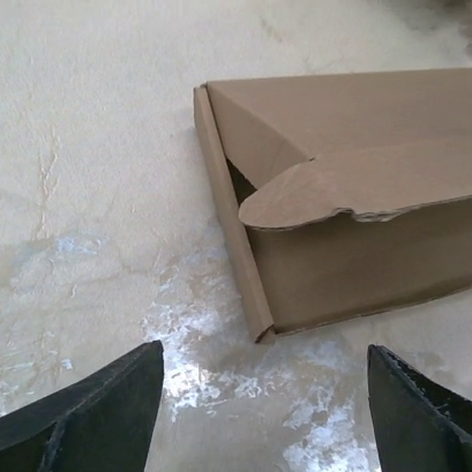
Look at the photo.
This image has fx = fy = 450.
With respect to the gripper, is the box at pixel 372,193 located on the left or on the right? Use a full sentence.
From the hand's current position, the box at pixel 372,193 is to the right.
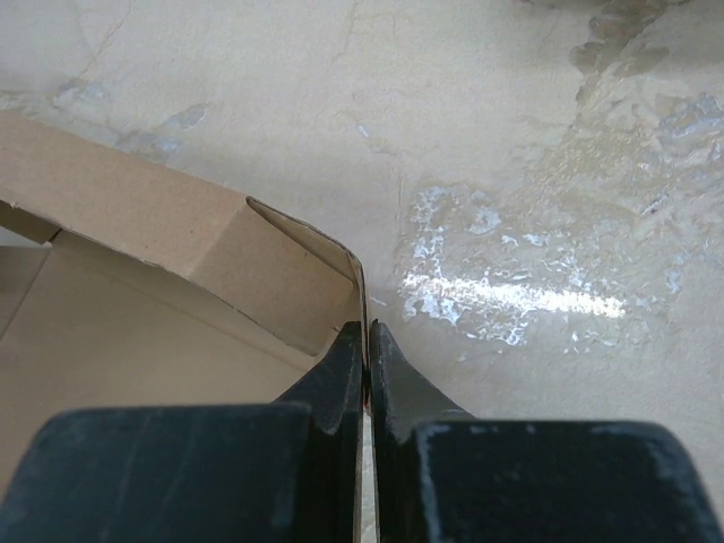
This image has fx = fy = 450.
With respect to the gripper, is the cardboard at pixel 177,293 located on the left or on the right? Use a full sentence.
From the hand's current position, the cardboard at pixel 177,293 is to the left.
